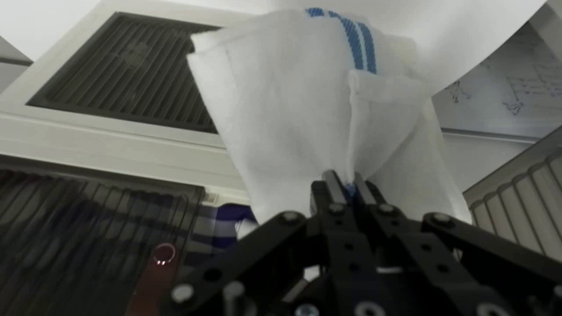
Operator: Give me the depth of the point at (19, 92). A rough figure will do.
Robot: 12 inches
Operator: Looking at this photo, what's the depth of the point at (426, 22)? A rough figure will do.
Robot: 18 inches
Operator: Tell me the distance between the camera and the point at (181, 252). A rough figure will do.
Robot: 9 inches
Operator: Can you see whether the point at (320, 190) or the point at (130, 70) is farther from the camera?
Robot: the point at (130, 70)
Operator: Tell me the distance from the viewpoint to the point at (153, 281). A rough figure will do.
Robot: 8 inches
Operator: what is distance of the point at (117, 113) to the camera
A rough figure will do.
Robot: 12 inches
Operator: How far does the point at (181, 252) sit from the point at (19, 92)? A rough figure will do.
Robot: 9 inches
